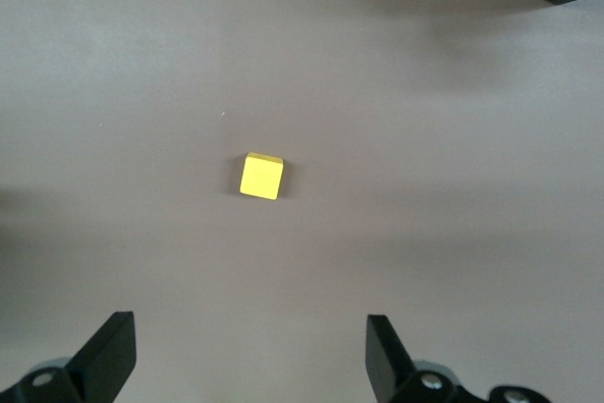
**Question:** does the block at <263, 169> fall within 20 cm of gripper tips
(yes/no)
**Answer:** No

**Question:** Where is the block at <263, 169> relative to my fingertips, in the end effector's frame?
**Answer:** Left 0.8 cm; up 3.3 cm; forward 36.1 cm

